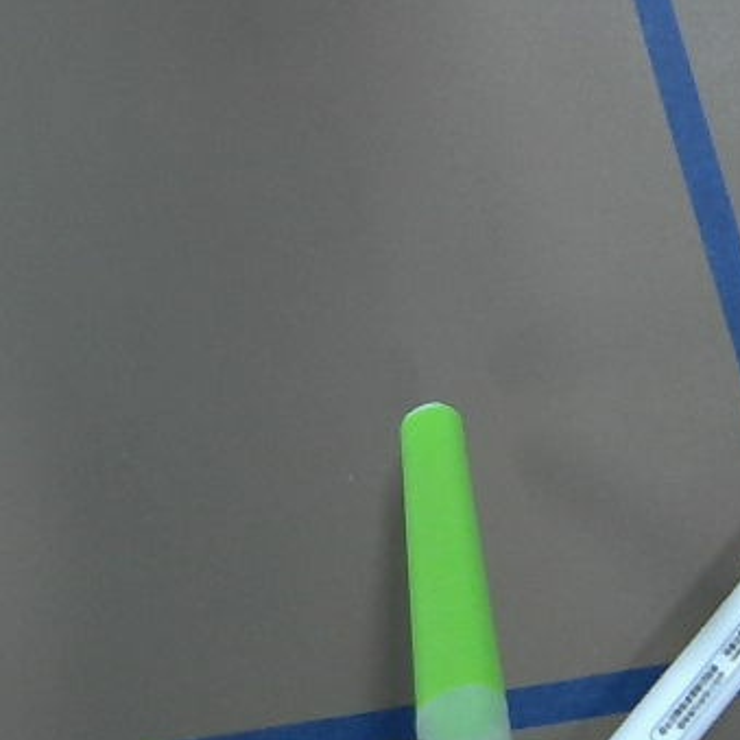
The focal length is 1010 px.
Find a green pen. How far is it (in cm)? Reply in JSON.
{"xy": [459, 684], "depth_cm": 16.8}
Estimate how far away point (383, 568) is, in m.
0.27
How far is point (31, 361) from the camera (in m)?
0.30
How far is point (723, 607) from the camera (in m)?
0.25
